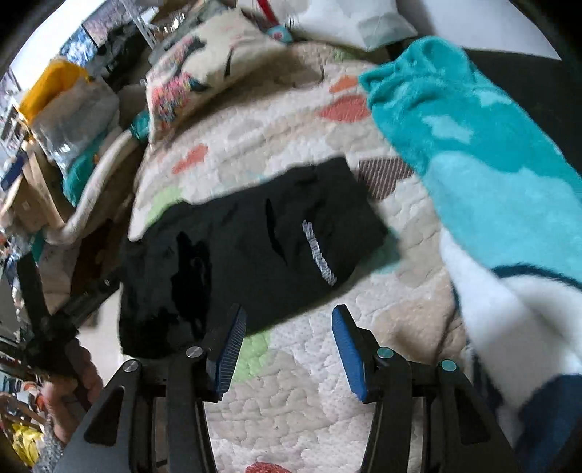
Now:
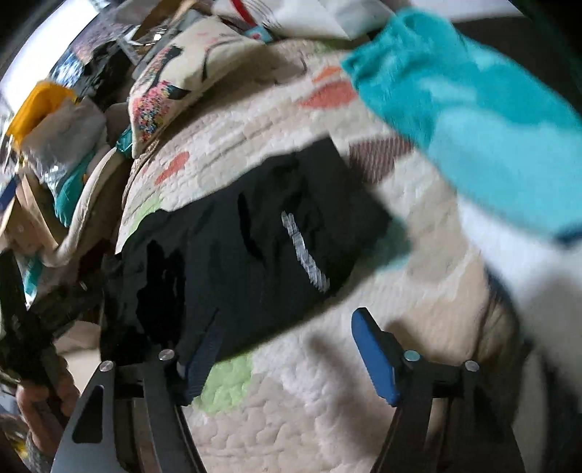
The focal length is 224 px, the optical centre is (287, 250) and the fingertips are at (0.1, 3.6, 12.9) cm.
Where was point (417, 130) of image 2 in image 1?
[417, 160]
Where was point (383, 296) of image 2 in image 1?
[375, 293]
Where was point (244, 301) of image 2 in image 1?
[266, 289]
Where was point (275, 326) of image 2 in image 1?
[290, 311]
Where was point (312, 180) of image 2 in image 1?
[329, 195]
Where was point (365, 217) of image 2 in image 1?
[368, 230]
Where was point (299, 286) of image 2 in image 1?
[314, 279]
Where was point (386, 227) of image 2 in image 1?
[383, 238]
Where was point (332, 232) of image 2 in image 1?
[341, 239]
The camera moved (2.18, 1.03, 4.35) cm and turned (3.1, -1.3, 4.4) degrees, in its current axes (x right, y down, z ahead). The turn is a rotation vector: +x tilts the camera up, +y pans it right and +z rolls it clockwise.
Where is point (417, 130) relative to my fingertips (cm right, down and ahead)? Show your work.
In image 1: (417, 160)
Lens distortion: too large to triangulate
Depth ≈ 15.0 cm
Right of the camera ≈ 11.2 cm
Down from the camera ≈ -10.4 cm
Offset = (right, down, depth) - fingertips = (11.2, -10.4, 15.0) - (0.1, 3.6, 12.9) = (11.1, -14.0, 2.1) cm
Between the fingers? no
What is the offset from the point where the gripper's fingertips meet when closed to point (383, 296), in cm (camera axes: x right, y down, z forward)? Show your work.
In image 1: (375, 293)
Lens distortion: small
With the camera's turn undone = (375, 293) rotated by (-3.1, 1.3, -4.4) degrees = (386, 299)
Disparity in x = 386 - 383 = 3 px, too small to triangulate
Depth ≈ 14.9 cm
Right of the camera ≈ 6.9 cm
Down from the camera ≈ 3.4 cm
Offset = (right, down, depth) - fingertips = (6.9, 3.4, 14.9) - (0.1, 3.6, 12.9) = (6.8, -0.2, 2.0) cm
Between the fingers? no
